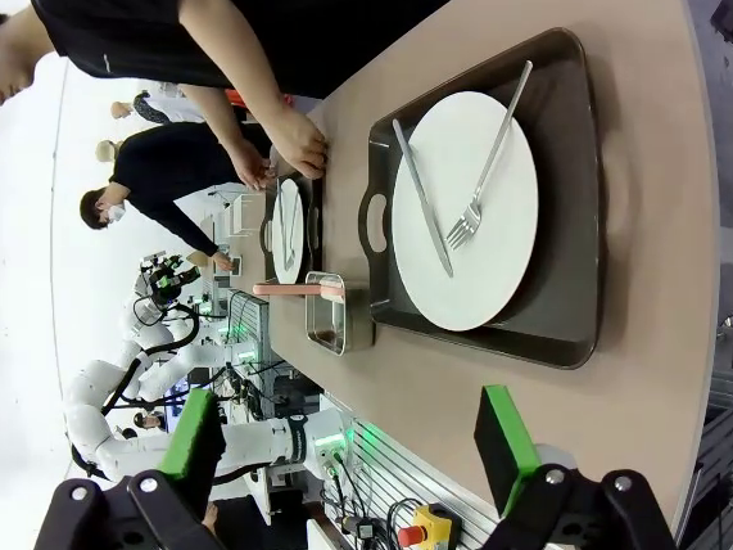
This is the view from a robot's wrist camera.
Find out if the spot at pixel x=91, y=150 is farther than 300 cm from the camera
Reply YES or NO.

YES

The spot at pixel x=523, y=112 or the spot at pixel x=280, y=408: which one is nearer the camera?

spot at pixel x=523, y=112

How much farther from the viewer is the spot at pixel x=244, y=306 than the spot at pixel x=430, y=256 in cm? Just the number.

205

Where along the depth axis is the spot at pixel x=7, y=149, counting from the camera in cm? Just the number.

343

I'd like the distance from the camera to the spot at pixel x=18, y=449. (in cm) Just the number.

347

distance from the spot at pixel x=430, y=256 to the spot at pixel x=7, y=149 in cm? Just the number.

472

